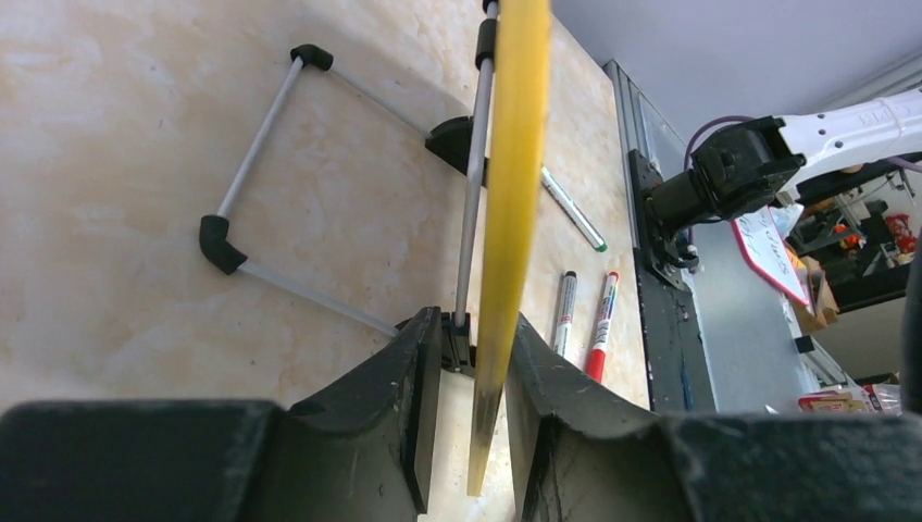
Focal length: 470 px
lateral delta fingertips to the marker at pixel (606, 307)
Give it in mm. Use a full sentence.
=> To line the gripper up with the marker at pixel (606, 307), it needs to move 116 mm right.
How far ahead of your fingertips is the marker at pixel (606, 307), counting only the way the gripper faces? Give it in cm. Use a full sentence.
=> Measured along the approach axis, the fingertips are short of the marker at pixel (606, 307) by 14.6 cm.
